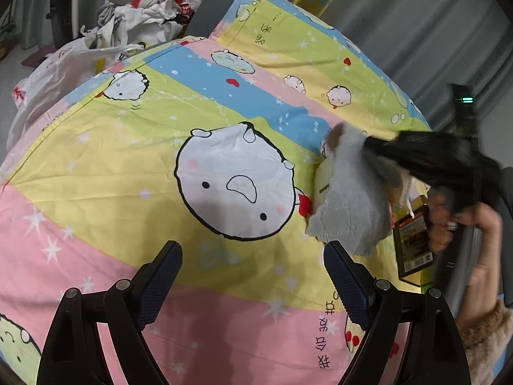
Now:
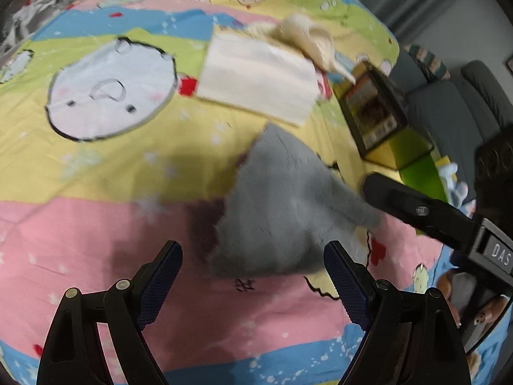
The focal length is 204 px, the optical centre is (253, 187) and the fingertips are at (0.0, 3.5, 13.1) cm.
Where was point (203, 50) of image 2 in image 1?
[313, 165]
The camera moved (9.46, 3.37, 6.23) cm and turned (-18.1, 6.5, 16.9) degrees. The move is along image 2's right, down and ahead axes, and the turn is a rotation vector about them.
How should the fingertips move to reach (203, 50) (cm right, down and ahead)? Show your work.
In image 1: (313, 165)
Lens distortion: too large to triangulate
Depth ≈ 22.0 cm
Right of the camera ≈ -6.6 cm
Down from the camera ≈ -18.1 cm
Offset = (right, down, depth) - fingertips = (-6.6, -18.1, 22.0) - (0.0, 3.5, 13.1) = (-6.6, -21.6, 8.9) cm
If I closed now, would that point be between the fingertips? no
